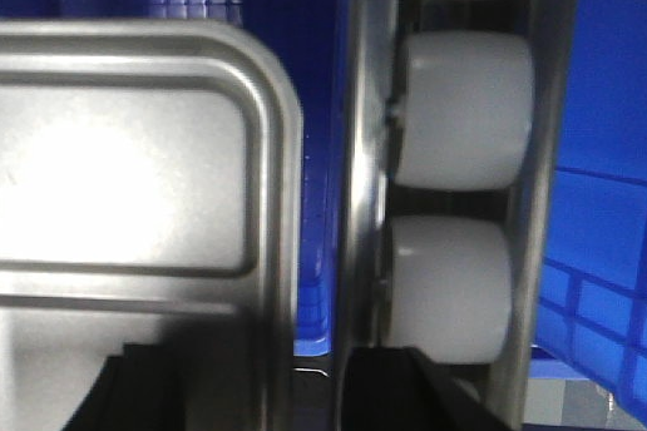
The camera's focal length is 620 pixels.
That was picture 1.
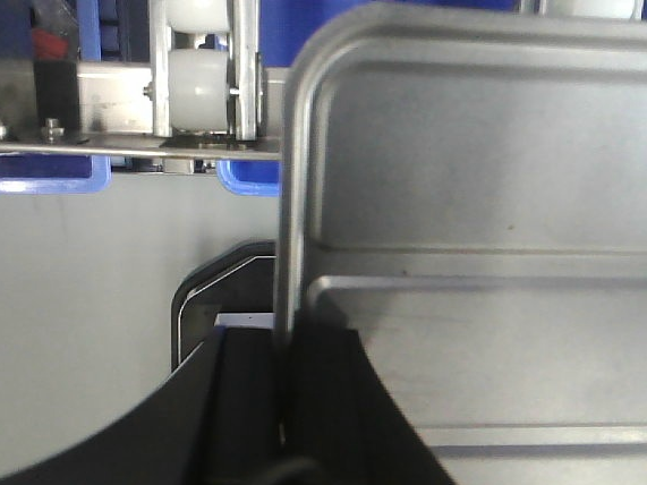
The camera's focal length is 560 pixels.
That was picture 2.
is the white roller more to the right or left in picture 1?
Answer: right
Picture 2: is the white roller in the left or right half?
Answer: left
